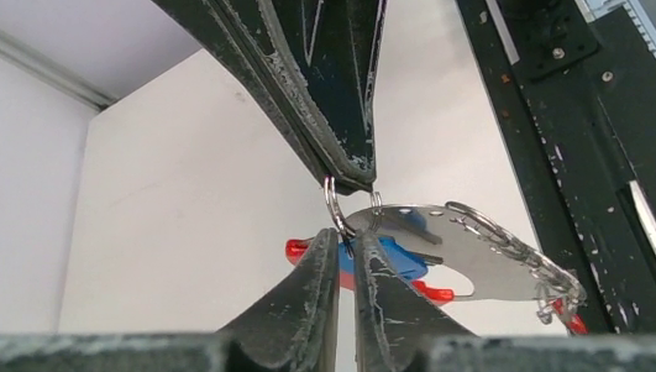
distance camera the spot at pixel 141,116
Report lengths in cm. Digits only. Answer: 92.0
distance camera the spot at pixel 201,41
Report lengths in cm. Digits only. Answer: 15.6
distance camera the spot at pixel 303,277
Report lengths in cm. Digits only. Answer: 10.7
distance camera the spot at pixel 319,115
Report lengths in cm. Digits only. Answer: 14.6
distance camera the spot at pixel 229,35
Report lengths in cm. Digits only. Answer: 15.0
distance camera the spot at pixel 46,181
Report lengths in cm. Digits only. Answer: 90.3
